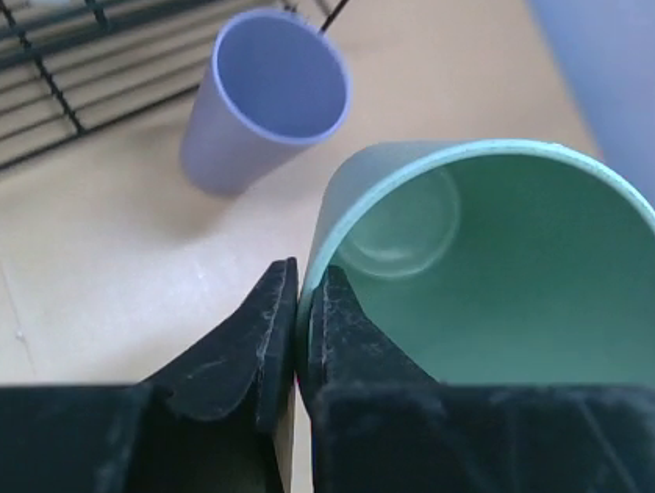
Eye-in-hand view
The camera is separated from the spot at pixel 110,96 by 427 mm.
Relative to the camera, the spot at pixel 601,5 sits at a depth of 633 mm.
In camera coordinates, the spot at pixel 569,362 has a depth of 157 mm.
From where the picture was taken, the spot at pixel 308,208 is about 479 mm away.
The camera sees the spot at pixel 286,7 at a depth of 522 mm.
The depth of the spot at pixel 410,313 is 205 mm.
From the spot at pixel 110,96 to the spot at pixel 289,309 it is 362 mm.
